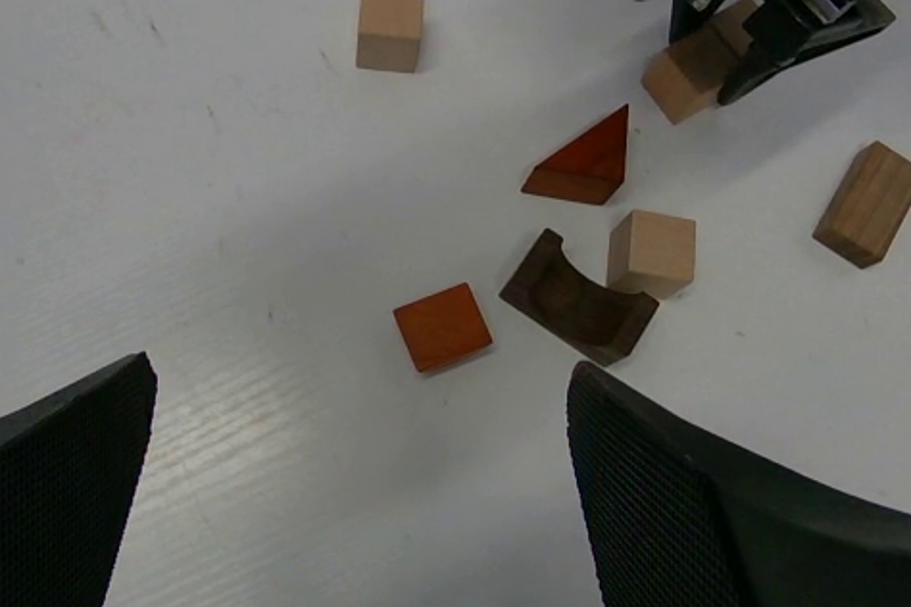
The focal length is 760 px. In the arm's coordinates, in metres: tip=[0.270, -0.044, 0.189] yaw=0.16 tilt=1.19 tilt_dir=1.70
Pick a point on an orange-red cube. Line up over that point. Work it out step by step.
Orange-red cube: at (443, 327)
Going straight down, the gripper lands at: (346, 457)
Gap right in the picture ≈ 0.040 m
Gap up in the picture ≈ 0.055 m
Picture right, in the arm's axes = (cos(yaw), sin(yaw)) = (cos(0.16), sin(0.16)) = (0.987, 0.159)
Picture up, in the arm's axes = (-sin(yaw), cos(yaw)) = (-0.159, 0.987)
Move = gap right * picture right + gap up * picture up = 0.040 * (0.987, 0.159) + 0.055 * (-0.159, 0.987) = (0.031, 0.061) m
New position = tip + move = (0.270, -0.044) + (0.031, 0.061) = (0.301, 0.017) m
Distance to move = sqrt(0.031^2 + 0.061^2) = 0.068 m
Lined up already (within 0.02 m)? 0.068 >= 0.02, so no
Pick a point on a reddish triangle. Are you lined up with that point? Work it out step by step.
Reddish triangle: at (585, 162)
Going straight down, the gripper lands at: (346, 457)
Gap right in the picture ≈ 0.105 m
Gap up in the picture ≈ 0.131 m
Picture right, in the arm's axes = (cos(yaw), sin(yaw)) = (cos(0.16), sin(0.16)) = (0.987, 0.159)
Picture up, in the arm's axes = (-sin(yaw), cos(yaw)) = (-0.159, 0.987)
Move = gap right * picture right + gap up * picture up = 0.105 * (0.987, 0.159) + 0.131 * (-0.159, 0.987) = (0.083, 0.146) m
New position = tip + move = (0.270, -0.044) + (0.083, 0.146) = (0.353, 0.102) m
Distance to move = sqrt(0.083^2 + 0.146^2) = 0.168 m
Lined up (within 0.02 m)? 0.168 >= 0.02, so no
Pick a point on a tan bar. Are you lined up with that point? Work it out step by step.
Tan bar: at (869, 200)
Going straight down, the gripper lands at: (346, 457)
Gap right in the picture ≈ 0.253 m
Gap up in the picture ≈ 0.125 m
Picture right, in the arm's axes = (cos(yaw), sin(yaw)) = (cos(0.16), sin(0.16)) = (0.987, 0.159)
Picture up, in the arm's axes = (-sin(yaw), cos(yaw)) = (-0.159, 0.987)
Move = gap right * picture right + gap up * picture up = 0.253 * (0.987, 0.159) + 0.125 * (-0.159, 0.987) = (0.230, 0.164) m
New position = tip + move = (0.270, -0.044) + (0.230, 0.164) = (0.500, 0.120) m
Distance to move = sqrt(0.230^2 + 0.164^2) = 0.282 m
Lined up (within 0.02 m)? 0.282 >= 0.02, so no
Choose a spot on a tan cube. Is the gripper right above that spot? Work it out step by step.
Tan cube: at (650, 248)
Going straight down, the gripper lands at: (346, 457)
Gap right in the picture ≈ 0.132 m
Gap up in the picture ≈ 0.090 m
Picture right, in the arm's axes = (cos(yaw), sin(yaw)) = (cos(0.16), sin(0.16)) = (0.987, 0.159)
Picture up, in the arm's axes = (-sin(yaw), cos(yaw)) = (-0.159, 0.987)
Move = gap right * picture right + gap up * picture up = 0.132 * (0.987, 0.159) + 0.090 * (-0.159, 0.987) = (0.116, 0.110) m
New position = tip + move = (0.270, -0.044) + (0.116, 0.110) = (0.386, 0.066) m
Distance to move = sqrt(0.116^2 + 0.110^2) = 0.160 m
Lined up (within 0.02 m)? 0.160 >= 0.02, so no
